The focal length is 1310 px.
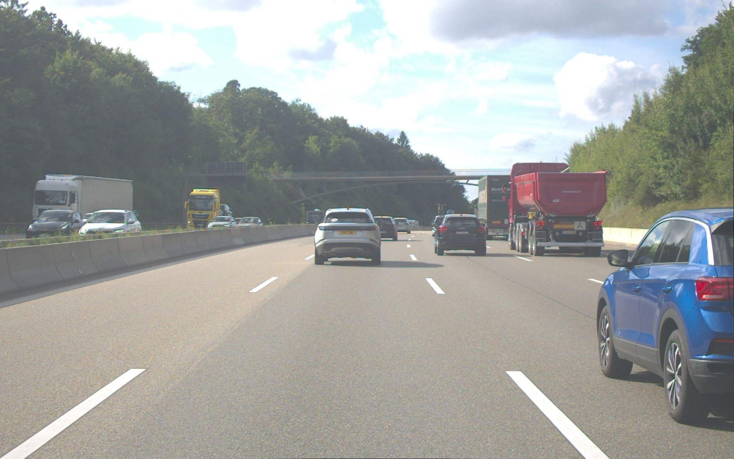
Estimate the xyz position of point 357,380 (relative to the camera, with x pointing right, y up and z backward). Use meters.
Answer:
(-0.07, -1.40, -11.86)

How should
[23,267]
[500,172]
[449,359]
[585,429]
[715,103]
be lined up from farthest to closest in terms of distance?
[500,172] → [715,103] → [23,267] → [449,359] → [585,429]

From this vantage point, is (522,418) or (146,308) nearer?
(522,418)

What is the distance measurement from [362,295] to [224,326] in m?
6.81

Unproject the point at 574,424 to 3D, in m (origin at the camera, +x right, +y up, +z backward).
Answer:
(1.51, -1.43, -9.44)

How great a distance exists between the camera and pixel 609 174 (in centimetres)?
4554

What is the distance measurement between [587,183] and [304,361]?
33.2m

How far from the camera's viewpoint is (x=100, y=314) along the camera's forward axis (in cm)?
1900

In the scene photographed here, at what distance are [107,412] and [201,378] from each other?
2091 mm

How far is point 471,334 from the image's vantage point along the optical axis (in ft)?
53.4

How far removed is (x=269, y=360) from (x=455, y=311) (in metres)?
6.98

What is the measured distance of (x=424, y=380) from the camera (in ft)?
39.1

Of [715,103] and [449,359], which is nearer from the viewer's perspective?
[449,359]

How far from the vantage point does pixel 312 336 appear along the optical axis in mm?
16007

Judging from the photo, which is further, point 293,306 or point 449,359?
point 293,306

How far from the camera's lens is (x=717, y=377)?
8.47 m

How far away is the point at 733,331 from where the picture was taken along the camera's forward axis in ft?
25.7

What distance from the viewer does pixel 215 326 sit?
17102 mm

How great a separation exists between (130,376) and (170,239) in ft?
96.3

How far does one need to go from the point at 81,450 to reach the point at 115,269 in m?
23.6

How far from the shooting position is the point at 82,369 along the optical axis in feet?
41.0

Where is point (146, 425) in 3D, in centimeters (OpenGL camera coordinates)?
(-153, -140, -922)

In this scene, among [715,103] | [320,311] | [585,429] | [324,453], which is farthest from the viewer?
[715,103]
